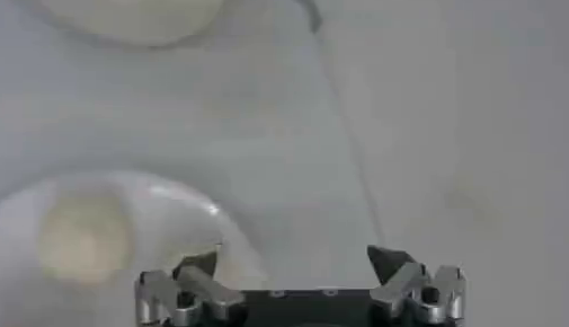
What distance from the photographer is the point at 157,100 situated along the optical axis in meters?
0.450

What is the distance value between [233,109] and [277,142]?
0.248 ft

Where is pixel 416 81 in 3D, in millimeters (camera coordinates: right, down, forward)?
(169, -105, 476)

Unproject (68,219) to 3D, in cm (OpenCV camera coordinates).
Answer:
(-20.6, 5.3, 34.3)

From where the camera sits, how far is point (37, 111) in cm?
37.8

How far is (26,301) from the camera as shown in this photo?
1.014 ft

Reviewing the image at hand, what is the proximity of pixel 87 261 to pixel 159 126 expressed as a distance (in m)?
0.171

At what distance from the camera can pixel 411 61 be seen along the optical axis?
0.481m

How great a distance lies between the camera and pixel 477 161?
16.41 inches

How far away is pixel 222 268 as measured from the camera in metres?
0.401

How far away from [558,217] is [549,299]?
8.4cm

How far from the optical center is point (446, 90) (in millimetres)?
442

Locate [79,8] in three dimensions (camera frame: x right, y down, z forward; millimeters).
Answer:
(-218, -165, 385)

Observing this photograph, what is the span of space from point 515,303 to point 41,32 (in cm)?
60.6

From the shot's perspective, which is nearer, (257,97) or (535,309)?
(535,309)

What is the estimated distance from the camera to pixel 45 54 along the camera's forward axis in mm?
404

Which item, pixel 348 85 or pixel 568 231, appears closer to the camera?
pixel 568 231

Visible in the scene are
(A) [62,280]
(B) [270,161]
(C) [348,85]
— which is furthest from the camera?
(C) [348,85]

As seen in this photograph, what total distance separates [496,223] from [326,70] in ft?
1.155

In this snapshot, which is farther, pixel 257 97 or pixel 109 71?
pixel 257 97

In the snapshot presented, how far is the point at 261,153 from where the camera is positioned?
0.498 m

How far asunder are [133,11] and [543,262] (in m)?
0.497

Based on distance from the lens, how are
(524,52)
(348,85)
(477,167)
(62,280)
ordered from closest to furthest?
(62,280), (524,52), (477,167), (348,85)
